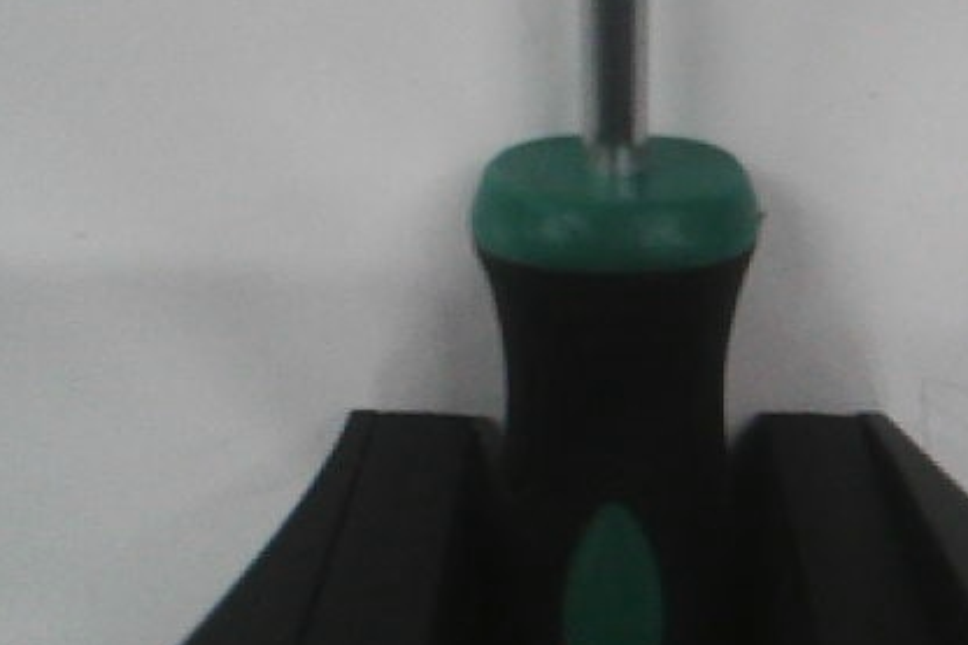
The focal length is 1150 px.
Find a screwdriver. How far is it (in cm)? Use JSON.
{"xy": [615, 231], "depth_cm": 9.1}
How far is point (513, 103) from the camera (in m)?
0.113
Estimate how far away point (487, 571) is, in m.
0.111
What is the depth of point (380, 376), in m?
0.123
